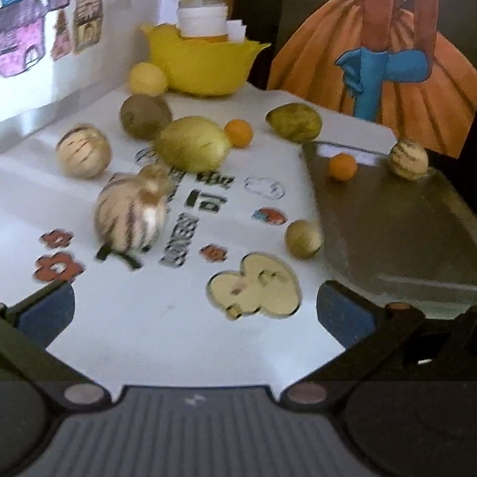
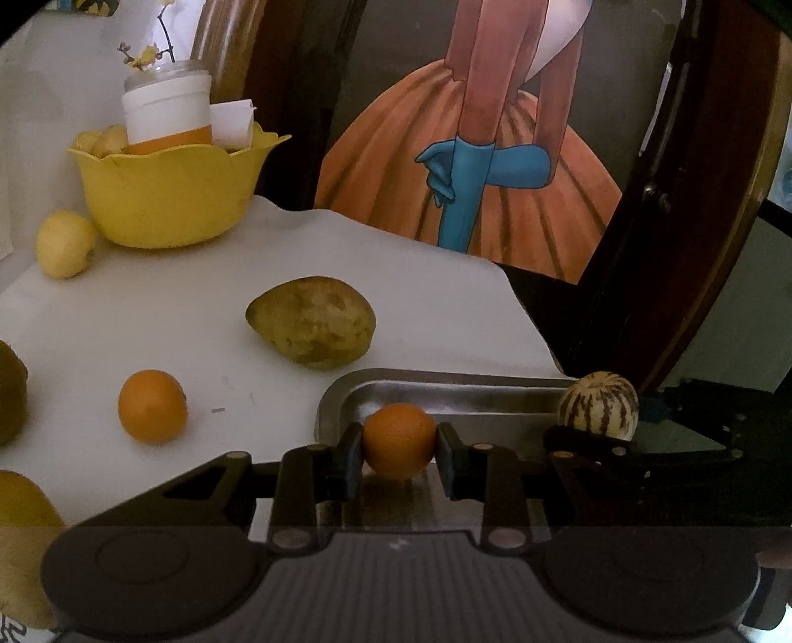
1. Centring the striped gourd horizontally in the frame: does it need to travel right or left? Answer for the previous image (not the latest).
right
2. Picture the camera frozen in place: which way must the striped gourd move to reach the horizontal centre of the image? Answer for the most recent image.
left
